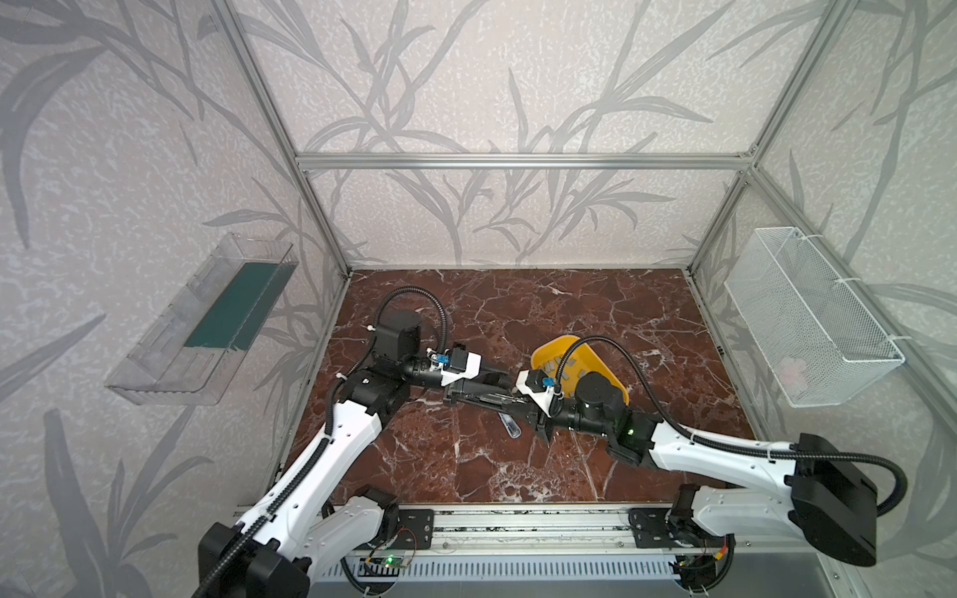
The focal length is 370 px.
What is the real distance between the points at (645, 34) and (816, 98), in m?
0.402
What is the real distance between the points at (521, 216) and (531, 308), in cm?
28.4
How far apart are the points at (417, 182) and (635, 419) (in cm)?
82.2
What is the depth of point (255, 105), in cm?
83.1
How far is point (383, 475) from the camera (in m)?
0.826
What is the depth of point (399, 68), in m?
0.815
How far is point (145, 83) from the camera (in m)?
0.583
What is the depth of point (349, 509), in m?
0.604
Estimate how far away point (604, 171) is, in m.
1.023
